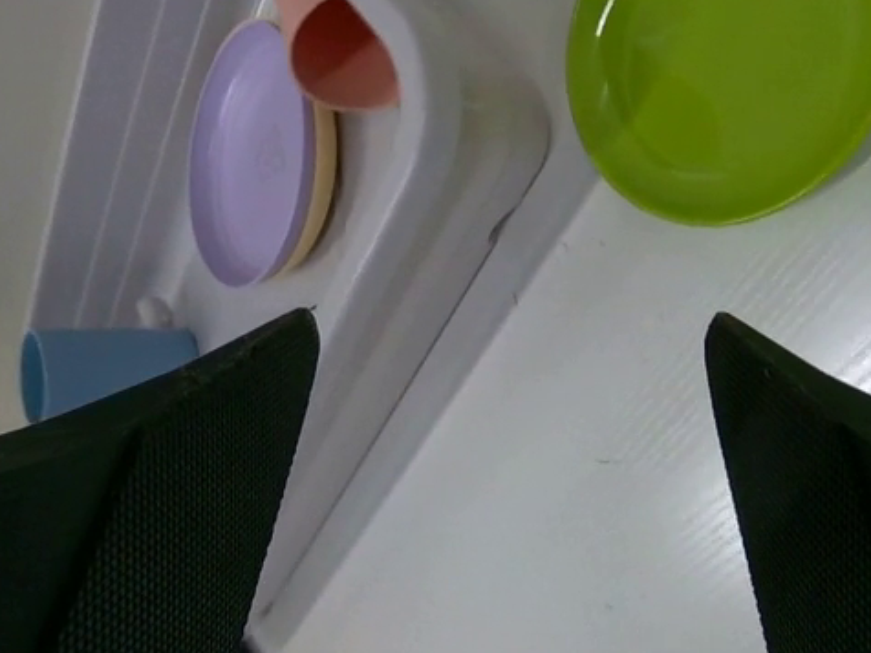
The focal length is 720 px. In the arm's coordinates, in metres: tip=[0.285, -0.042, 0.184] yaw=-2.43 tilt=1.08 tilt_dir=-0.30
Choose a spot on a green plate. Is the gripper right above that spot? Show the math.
Green plate: at (738, 28)
Where the gripper would land: (842, 279)
Offset right in the image ≈ -0.041 m
Offset up in the image ≈ 0.100 m
Image right, in the arm's axes = (cos(yaw), sin(yaw)) = (cos(-2.43), sin(-2.43)) = (-0.757, -0.653)
Image up, in the arm's axes = (-sin(yaw), cos(yaw)) = (0.653, -0.757)
Move = offset right × image right + offset up × image up = -0.041 × (-0.757, -0.653) + 0.100 × (0.653, -0.757) = (0.096, -0.049) m
New position = tip + move = (0.285, -0.042) + (0.096, -0.049) = (0.381, -0.091) m
Length of the move = √(0.096² + (-0.049)²) = 0.108 m
Lined up (within 0.02 m)? 0.108 ≥ 0.02, so no
